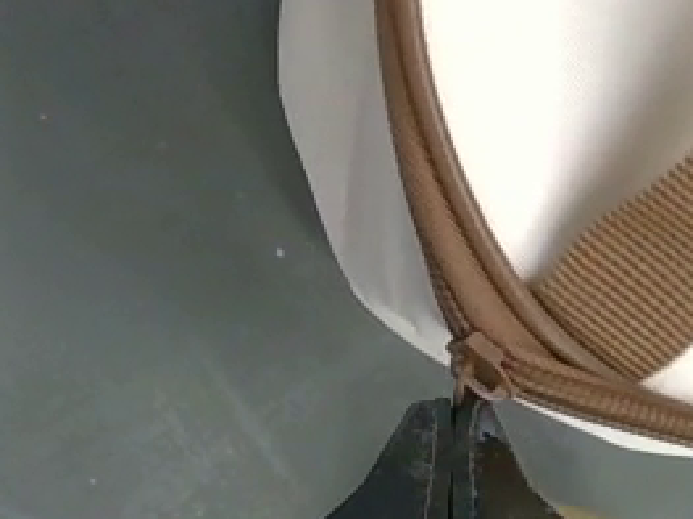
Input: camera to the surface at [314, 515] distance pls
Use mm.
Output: 309 mm
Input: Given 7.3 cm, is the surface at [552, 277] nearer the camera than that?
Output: no
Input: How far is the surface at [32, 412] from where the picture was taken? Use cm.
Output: 28.9 cm
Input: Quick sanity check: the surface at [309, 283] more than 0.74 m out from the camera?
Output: no
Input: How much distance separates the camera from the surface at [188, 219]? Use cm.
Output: 29.4 cm
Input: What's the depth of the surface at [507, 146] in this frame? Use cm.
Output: 13.2 cm
